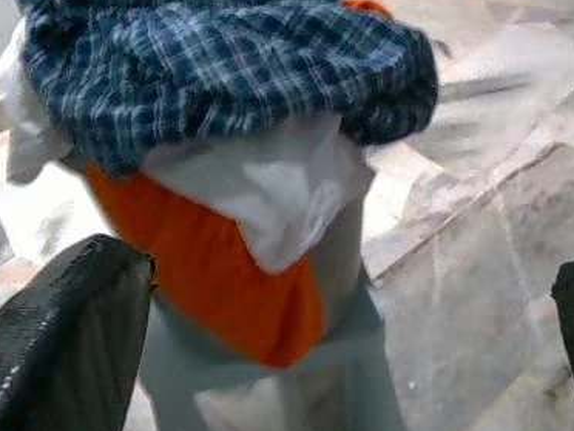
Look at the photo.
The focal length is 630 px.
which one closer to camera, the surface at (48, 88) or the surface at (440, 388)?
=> That would be the surface at (48, 88).
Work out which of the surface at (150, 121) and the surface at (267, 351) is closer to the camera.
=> The surface at (150, 121) is nearer the lens.
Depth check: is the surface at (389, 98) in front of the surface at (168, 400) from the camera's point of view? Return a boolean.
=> True
